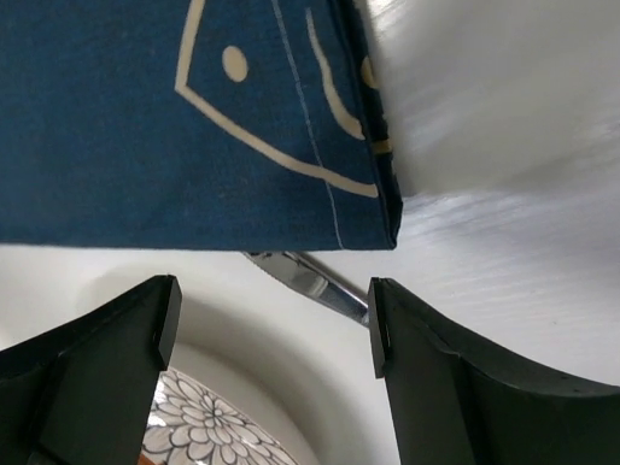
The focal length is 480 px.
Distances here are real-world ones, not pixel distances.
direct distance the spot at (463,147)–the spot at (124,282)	0.220 meters.
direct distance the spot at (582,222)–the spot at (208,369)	0.183 meters.
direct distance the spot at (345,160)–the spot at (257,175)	0.039 meters.
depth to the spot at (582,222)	0.144 meters.
